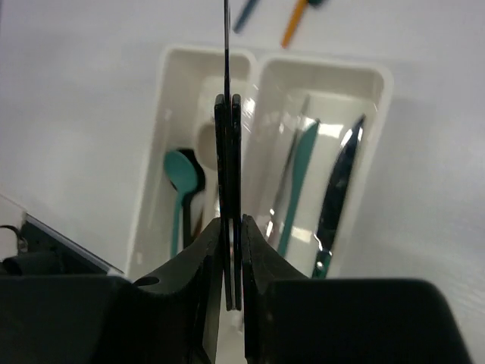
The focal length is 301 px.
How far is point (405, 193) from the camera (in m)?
0.23
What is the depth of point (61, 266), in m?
0.42
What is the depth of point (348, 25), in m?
0.25
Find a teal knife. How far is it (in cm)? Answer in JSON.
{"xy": [299, 174], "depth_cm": 26.9}
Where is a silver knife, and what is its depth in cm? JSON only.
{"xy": [337, 189], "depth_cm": 25.3}
